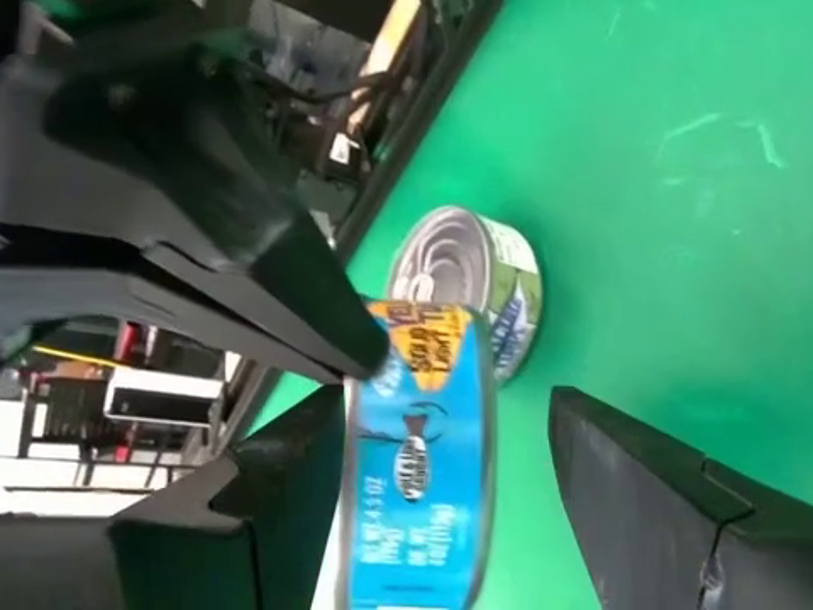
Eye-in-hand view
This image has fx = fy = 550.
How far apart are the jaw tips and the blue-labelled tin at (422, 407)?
0.006 m
